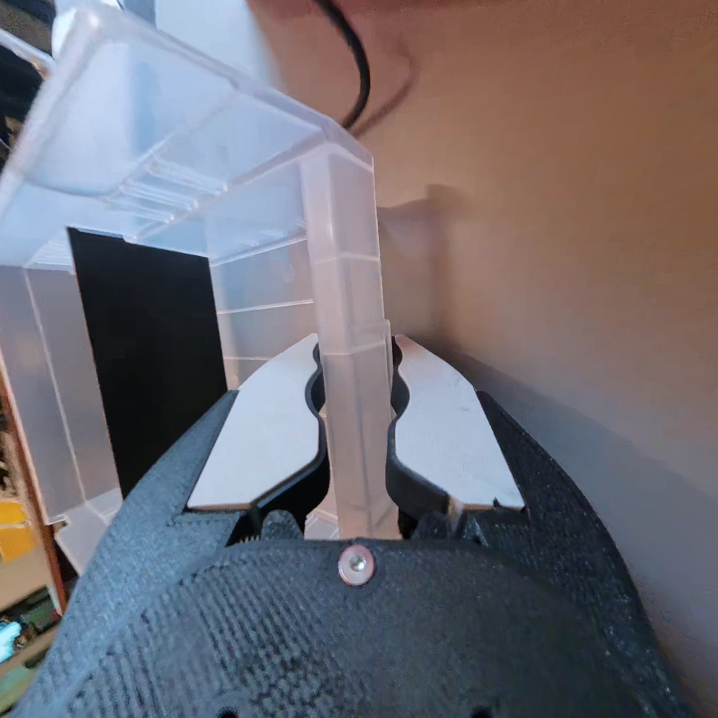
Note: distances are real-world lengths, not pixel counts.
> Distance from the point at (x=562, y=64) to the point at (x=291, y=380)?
~0.133 m
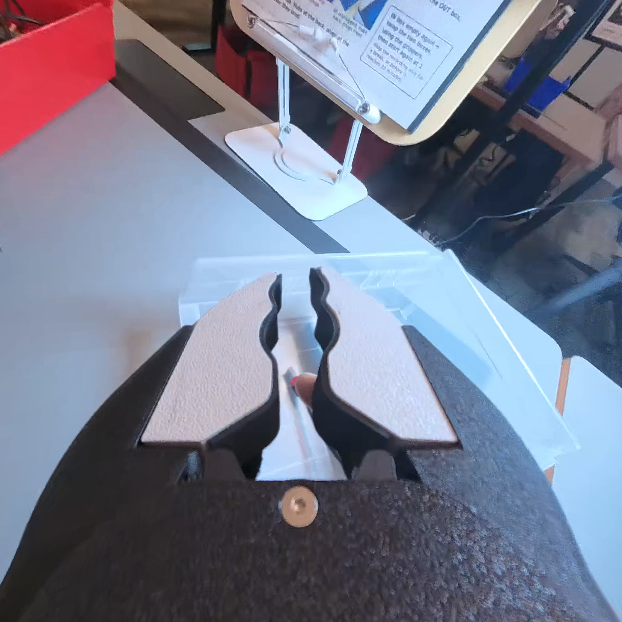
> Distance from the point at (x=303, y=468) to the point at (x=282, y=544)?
~0.256 m
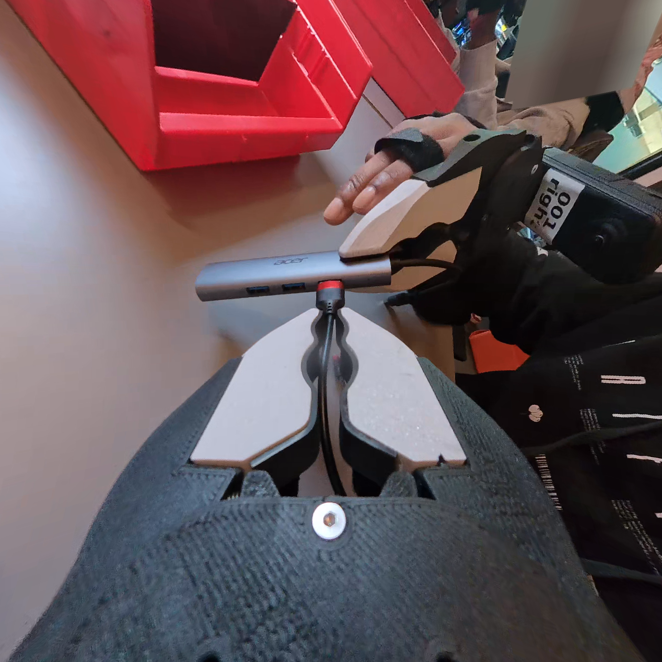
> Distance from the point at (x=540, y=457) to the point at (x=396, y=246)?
~0.277 m
